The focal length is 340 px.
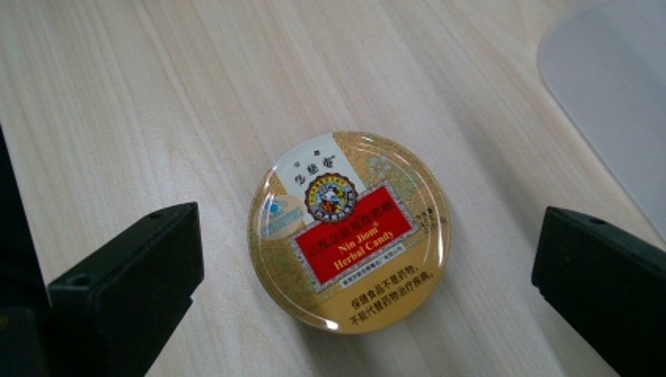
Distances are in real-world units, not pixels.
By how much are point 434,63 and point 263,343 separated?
141 mm

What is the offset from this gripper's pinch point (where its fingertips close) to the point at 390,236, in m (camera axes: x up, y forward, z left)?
(-0.010, 0.003, -0.011)

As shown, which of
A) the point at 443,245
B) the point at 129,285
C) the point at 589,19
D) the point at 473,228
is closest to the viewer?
the point at 129,285

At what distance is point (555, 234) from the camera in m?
0.081

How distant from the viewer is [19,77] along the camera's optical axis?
0.551 feet

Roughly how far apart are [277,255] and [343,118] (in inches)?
2.74

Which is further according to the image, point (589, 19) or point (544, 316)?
point (589, 19)

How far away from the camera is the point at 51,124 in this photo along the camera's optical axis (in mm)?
160

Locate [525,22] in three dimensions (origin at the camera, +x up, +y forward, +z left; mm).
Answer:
(78, 161, -91)

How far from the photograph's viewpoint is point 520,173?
14.3 centimetres

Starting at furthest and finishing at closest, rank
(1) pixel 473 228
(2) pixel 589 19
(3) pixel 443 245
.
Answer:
1. (2) pixel 589 19
2. (1) pixel 473 228
3. (3) pixel 443 245

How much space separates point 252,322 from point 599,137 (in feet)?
0.538

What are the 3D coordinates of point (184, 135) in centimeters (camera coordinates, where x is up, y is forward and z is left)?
(2.4, 15.5, 6.7)

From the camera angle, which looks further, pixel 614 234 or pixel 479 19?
pixel 479 19

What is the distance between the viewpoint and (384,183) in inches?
4.74

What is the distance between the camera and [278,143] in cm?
15.2

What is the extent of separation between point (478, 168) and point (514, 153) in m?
0.017

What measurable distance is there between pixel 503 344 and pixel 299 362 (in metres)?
0.077

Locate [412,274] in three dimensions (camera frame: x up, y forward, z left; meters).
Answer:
(-0.028, 0.113, -0.026)

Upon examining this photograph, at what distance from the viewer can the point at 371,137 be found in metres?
0.125

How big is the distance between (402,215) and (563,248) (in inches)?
1.92

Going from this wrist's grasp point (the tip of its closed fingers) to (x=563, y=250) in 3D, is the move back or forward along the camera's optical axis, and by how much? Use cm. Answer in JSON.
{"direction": "back", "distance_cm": 3.4}

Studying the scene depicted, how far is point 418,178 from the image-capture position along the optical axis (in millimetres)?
120

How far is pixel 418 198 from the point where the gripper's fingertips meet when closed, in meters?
0.022

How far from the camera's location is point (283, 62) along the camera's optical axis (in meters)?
0.162

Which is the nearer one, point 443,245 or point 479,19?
point 443,245

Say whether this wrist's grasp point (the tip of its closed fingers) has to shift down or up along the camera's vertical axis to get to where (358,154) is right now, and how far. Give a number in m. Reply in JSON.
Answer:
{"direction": "up", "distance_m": 0.019}
